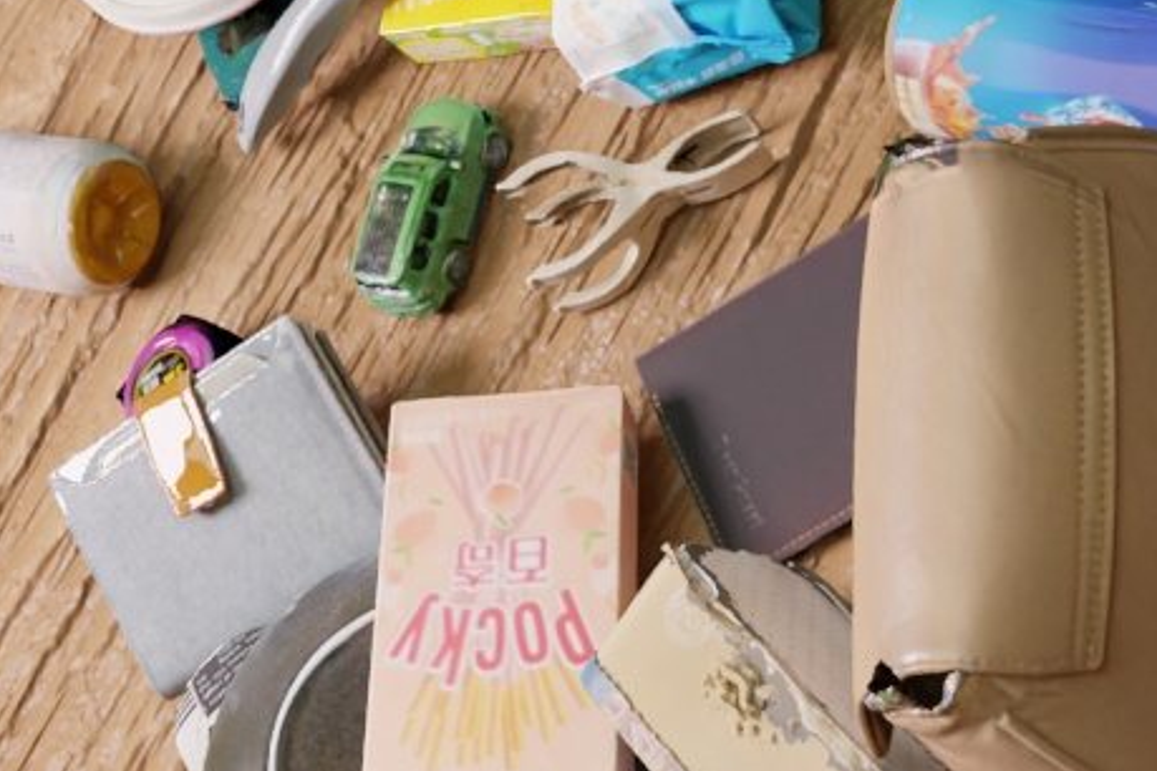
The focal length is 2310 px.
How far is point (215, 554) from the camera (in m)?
0.859
